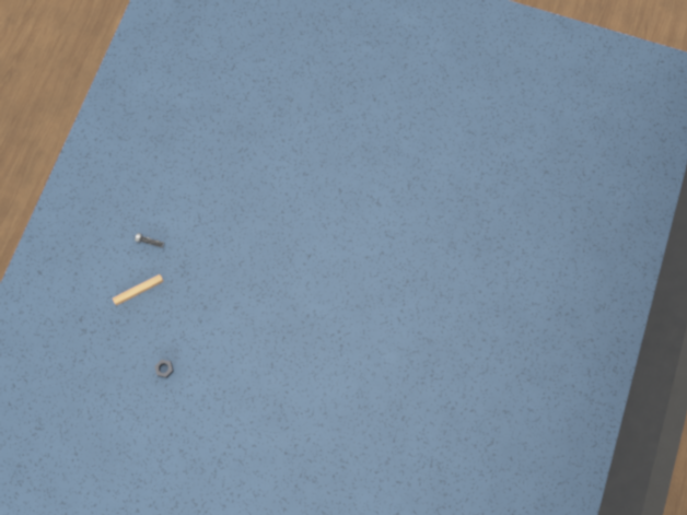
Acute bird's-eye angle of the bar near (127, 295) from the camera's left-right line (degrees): 28
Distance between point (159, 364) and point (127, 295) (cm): 9.7
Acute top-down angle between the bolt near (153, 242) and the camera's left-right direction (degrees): 17
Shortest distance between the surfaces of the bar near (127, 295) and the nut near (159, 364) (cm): 9.0
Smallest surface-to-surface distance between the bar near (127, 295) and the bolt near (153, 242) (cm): 3.4
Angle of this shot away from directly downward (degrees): 16
